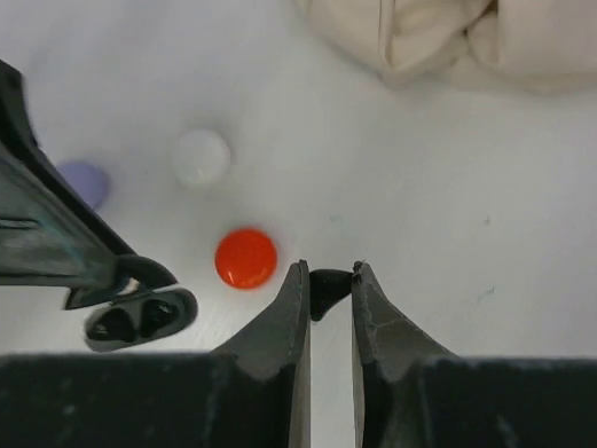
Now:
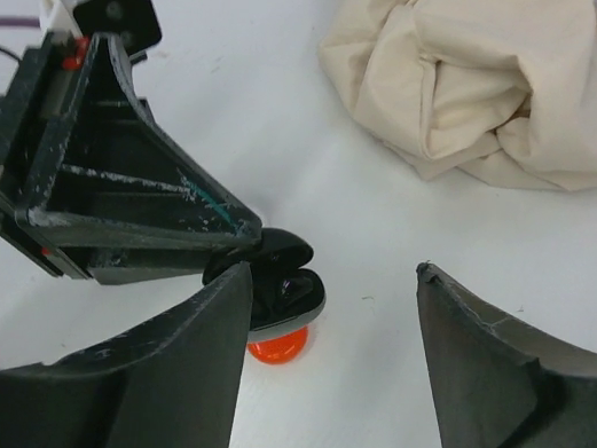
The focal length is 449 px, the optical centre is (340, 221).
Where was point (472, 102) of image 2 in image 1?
[438, 0]
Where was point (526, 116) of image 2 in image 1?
[496, 15]
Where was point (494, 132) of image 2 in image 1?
[464, 32]
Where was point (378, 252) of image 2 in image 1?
[344, 171]
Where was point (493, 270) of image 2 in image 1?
[461, 183]
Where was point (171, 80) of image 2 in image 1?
out of view
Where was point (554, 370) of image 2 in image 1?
on the gripper
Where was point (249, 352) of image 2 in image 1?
[223, 278]
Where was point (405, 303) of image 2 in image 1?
[372, 221]
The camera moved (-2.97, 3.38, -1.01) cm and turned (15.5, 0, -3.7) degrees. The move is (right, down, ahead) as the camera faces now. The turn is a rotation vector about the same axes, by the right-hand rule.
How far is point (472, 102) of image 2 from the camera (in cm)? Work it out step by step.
In image 1: (438, 0)
Lens distortion: small
Corrected for the turn = (438, 0) rotated by (-15.5, 0, 3.7) degrees = (439, 142)
Disparity in y = 142 − 102 = 40 px
Pixels from centre = 142 − 221 = -79 px
Depth = (focal length × move down − pixels from centre × move ahead) ÷ disparity = (449 × 3.38 − (-79) × (-1.01)) ÷ 40 = (1517.62 − 79.79) ÷ 40 = 1437.83 ÷ 40 = 35.9 cm
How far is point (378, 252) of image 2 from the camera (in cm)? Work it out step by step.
In image 1: (344, 171)
Lens distortion: small
Corrected for the turn = (344, 171) rotated by (-15.5, 0, 3.7) degrees = (343, 294)
Disparity in y = 294 − 252 = 42 px
Pixels from centre = 294 − 221 = 73 px
Depth = (focal length × move down − pixels from centre × move ahead) ÷ disparity = (449 × 3.38 − 73 × (-1.01)) ÷ 42 = (1517.62 − (-73.73)) ÷ 42 = 1591.35 ÷ 42 = 37.9 cm
